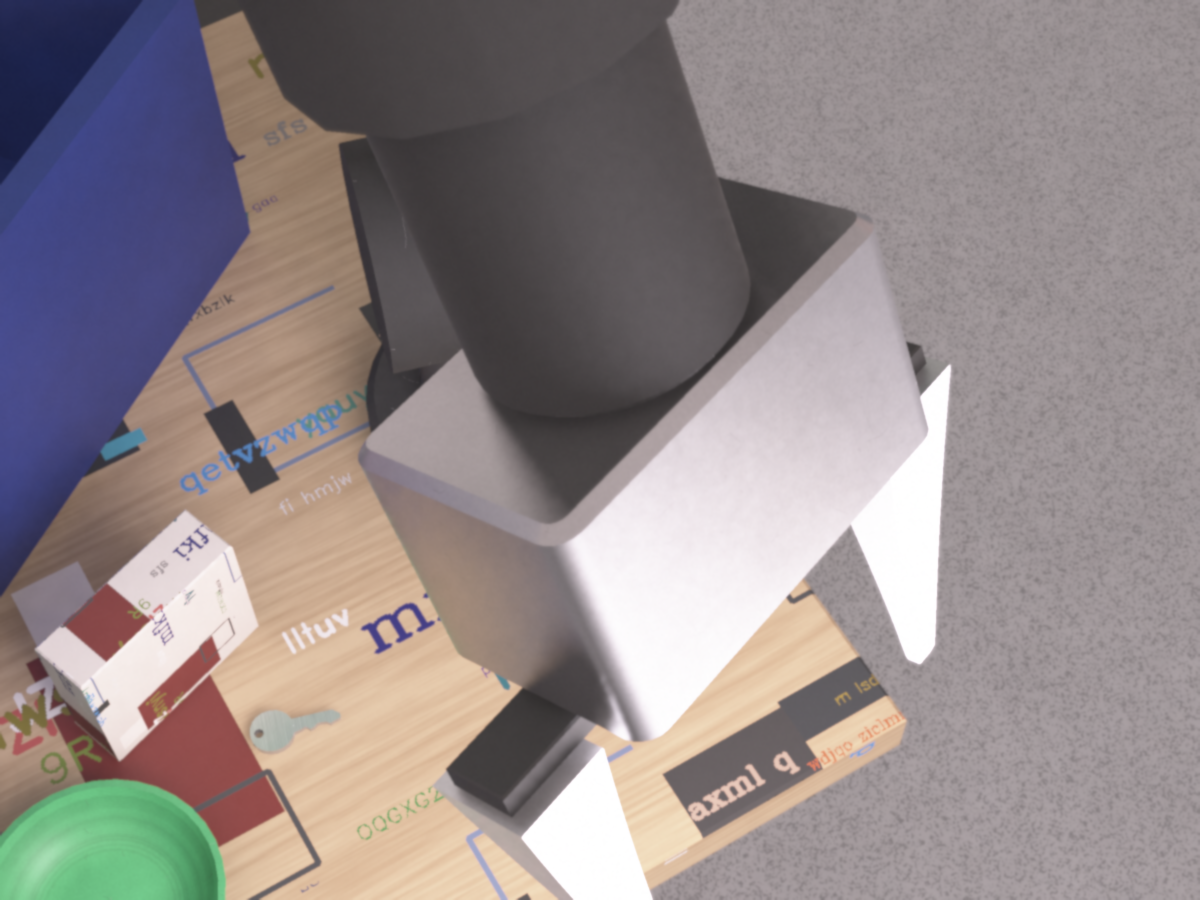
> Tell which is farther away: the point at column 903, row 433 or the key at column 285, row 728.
The key at column 285, row 728.
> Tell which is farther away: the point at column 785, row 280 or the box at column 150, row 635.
The box at column 150, row 635.
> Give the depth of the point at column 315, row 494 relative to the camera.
About 93.6 cm.
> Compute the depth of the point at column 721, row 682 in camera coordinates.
About 88.8 cm.
